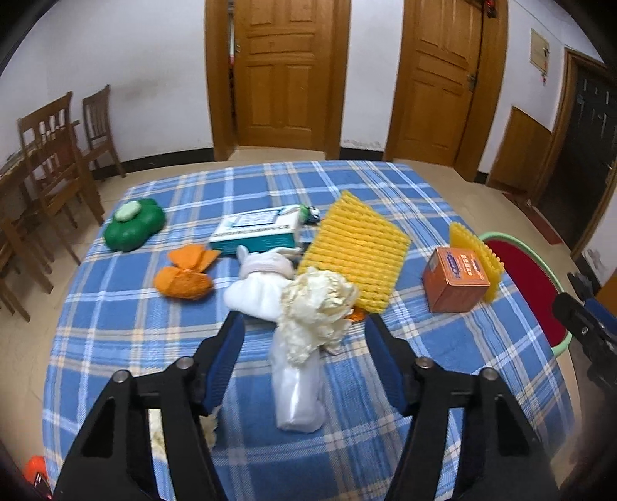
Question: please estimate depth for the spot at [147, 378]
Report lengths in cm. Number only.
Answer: 6.3

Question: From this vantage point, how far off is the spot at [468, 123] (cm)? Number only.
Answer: 157.7

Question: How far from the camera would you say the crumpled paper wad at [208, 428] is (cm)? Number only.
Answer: 10.4

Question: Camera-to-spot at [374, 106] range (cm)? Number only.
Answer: 141.1

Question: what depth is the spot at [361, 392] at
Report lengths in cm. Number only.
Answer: 14.7

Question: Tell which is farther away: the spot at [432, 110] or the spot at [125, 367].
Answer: spot at [432, 110]

